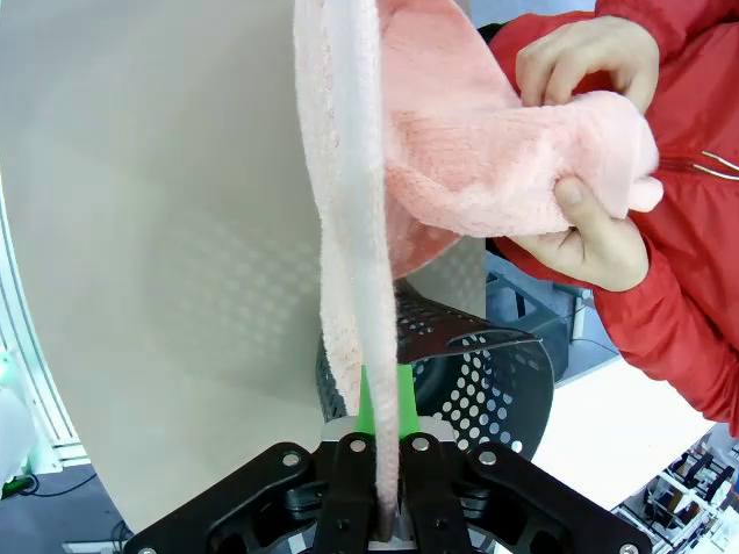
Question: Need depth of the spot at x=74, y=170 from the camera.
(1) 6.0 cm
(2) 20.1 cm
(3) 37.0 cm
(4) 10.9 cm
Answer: (3) 37.0 cm

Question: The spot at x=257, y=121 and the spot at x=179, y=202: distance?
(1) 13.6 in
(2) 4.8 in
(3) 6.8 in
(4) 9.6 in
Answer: (2) 4.8 in

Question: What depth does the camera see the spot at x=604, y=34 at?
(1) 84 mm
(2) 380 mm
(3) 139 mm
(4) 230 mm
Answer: (4) 230 mm

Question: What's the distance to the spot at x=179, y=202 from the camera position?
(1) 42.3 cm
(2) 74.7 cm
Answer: (1) 42.3 cm

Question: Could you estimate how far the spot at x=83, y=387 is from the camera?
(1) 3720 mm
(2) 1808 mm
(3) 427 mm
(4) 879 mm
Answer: (3) 427 mm

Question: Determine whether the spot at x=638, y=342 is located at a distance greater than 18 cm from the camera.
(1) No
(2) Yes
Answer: (2) Yes

